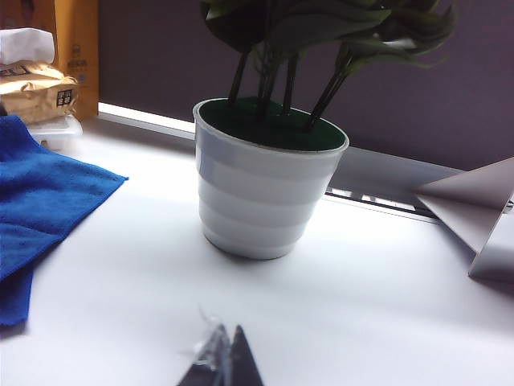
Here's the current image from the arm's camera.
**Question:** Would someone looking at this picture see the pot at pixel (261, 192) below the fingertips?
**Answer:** No.

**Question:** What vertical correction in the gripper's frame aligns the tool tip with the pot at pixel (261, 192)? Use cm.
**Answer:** Down: 8.2 cm.

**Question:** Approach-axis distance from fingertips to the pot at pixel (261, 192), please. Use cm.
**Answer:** About 22.9 cm.

